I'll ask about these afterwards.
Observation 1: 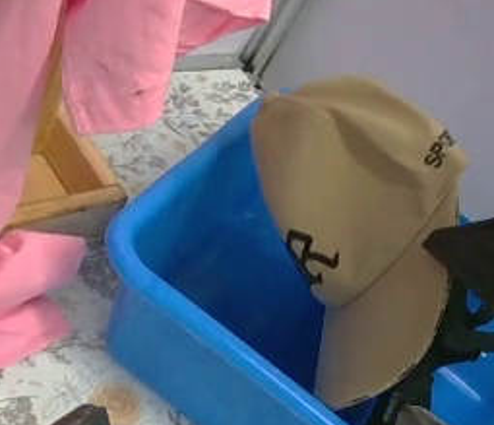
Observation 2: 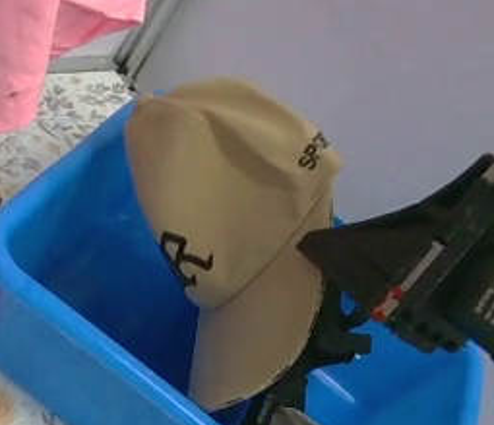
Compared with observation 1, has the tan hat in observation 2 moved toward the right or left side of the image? left
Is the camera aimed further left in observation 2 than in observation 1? no
